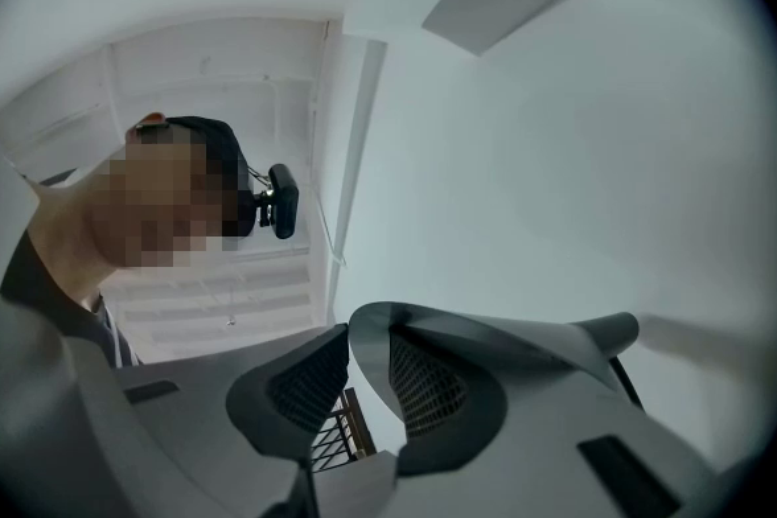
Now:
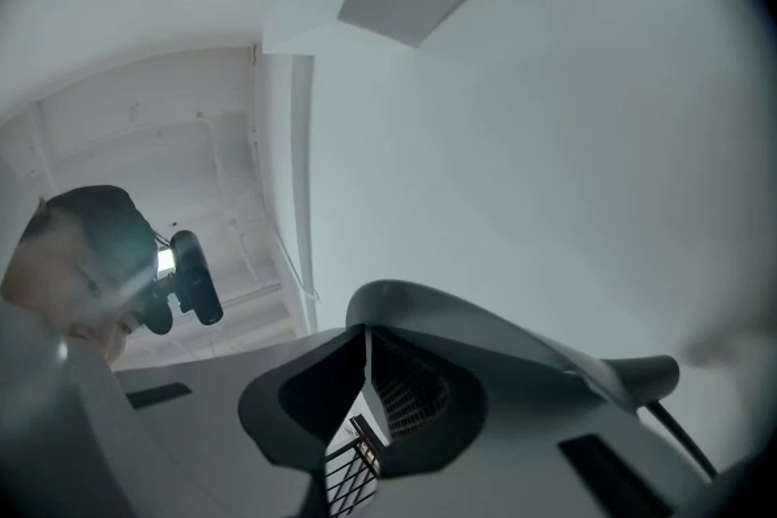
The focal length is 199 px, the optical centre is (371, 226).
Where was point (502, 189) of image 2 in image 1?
[524, 179]
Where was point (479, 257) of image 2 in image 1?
[497, 232]
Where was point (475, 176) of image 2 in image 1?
[505, 166]
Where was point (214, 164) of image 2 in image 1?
[273, 126]
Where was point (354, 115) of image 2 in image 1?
[417, 103]
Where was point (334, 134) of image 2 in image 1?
[396, 116]
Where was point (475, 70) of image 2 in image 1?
[519, 85]
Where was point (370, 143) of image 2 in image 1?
[427, 128]
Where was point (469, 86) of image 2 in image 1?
[513, 96]
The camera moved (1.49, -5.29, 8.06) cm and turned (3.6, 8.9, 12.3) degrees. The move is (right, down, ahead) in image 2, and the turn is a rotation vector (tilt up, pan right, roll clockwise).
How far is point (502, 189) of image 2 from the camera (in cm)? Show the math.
In image 1: (524, 179)
Lens distortion: too large to triangulate
Depth by eye ≈ 20.8 cm
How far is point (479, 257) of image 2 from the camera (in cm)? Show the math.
In image 1: (497, 232)
Lens distortion: too large to triangulate
Depth by eye ≈ 25.5 cm
